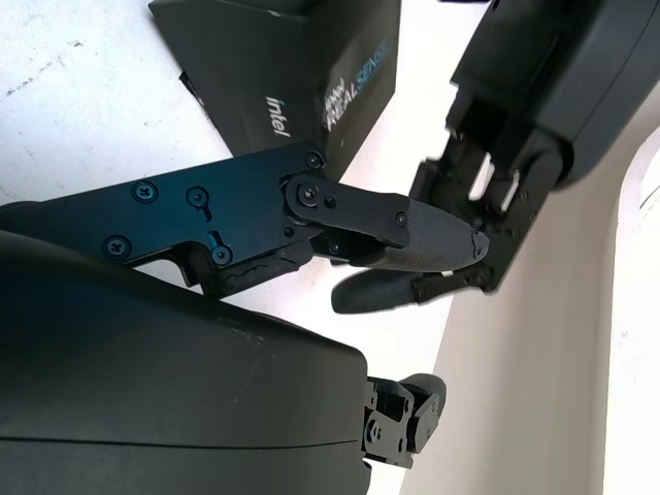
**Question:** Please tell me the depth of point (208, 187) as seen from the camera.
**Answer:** 3.1 inches

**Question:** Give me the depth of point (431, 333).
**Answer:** 24.9 inches

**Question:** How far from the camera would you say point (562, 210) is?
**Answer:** 35.6 inches

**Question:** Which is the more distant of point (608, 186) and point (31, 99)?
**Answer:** point (608, 186)

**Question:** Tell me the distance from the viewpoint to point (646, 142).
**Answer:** 31.3 inches

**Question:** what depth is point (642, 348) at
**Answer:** 28.1 inches

